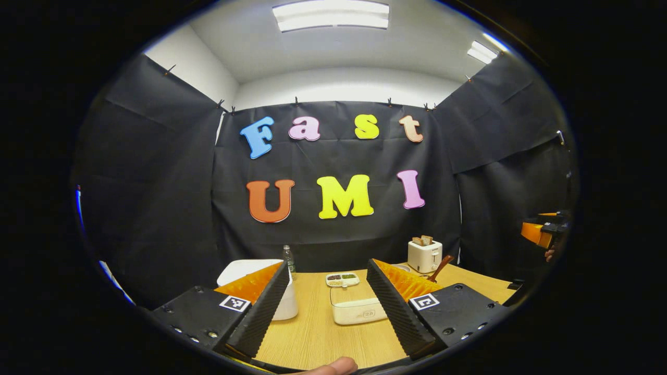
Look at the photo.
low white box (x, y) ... (x=357, y=311)
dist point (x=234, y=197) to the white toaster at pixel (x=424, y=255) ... 116.9cm
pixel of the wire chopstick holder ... not found
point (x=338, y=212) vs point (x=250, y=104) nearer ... point (x=338, y=212)
